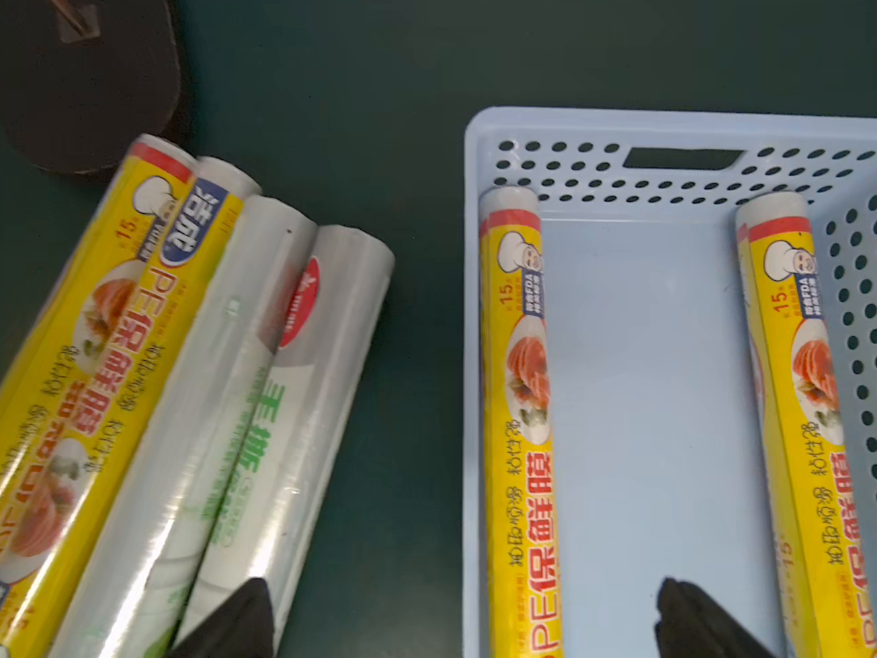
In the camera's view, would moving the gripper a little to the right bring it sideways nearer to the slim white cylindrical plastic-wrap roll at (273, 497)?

No

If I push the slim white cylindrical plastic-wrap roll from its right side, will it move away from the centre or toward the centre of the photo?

Away from the centre

